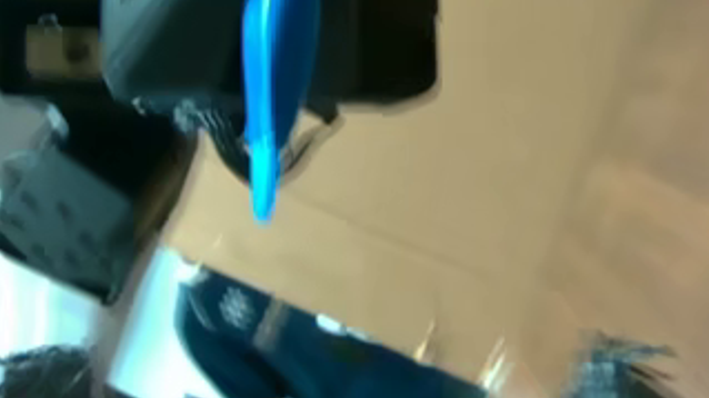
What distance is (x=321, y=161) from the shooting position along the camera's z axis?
104.3cm

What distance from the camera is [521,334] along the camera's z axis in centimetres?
99.0

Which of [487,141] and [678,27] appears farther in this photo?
[487,141]

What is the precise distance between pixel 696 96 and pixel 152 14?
0.741 m

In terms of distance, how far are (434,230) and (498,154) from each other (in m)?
0.143

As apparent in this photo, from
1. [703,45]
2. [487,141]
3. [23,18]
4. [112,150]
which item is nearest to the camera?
[23,18]

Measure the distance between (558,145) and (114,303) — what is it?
2.788 feet

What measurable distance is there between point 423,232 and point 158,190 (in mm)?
814

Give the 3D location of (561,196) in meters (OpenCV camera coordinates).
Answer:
(0.293, -0.005, 1.037)

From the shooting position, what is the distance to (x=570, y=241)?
938 millimetres

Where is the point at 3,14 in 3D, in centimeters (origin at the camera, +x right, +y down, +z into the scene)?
(-7.9, -4.1, 15.5)

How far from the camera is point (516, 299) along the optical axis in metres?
1.062

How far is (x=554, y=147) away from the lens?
103.6 centimetres

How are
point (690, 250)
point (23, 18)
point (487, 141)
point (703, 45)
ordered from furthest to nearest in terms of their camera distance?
point (487, 141) > point (703, 45) > point (690, 250) > point (23, 18)

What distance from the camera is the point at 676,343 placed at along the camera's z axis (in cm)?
62.6

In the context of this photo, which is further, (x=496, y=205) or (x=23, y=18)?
(x=496, y=205)

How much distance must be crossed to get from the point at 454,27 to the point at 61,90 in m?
0.895

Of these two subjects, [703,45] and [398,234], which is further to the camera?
[398,234]

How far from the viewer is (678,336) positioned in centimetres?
63.0

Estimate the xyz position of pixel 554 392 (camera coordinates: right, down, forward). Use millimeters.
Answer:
(220, 211, 825)

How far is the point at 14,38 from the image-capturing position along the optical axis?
0.515ft

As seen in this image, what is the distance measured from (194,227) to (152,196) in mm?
820

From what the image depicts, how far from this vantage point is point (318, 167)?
104.5cm
